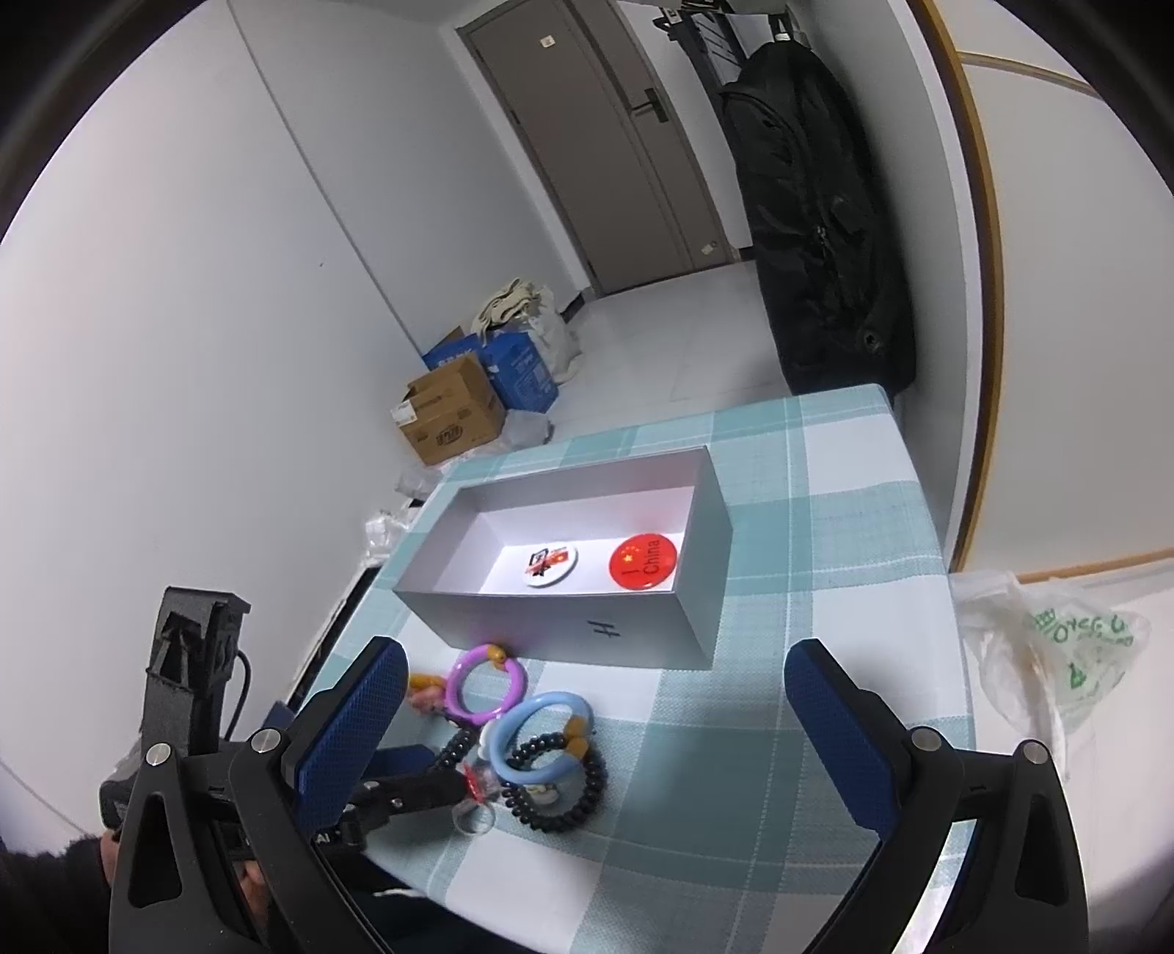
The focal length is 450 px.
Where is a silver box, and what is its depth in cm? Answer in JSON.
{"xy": [462, 581], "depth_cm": 30.2}
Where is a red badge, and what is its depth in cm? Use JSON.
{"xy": [642, 561], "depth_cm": 26.4}
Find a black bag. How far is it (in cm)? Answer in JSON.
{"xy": [821, 227], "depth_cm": 32.0}
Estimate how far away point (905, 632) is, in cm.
16.6
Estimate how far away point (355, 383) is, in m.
1.132
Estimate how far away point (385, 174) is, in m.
1.165
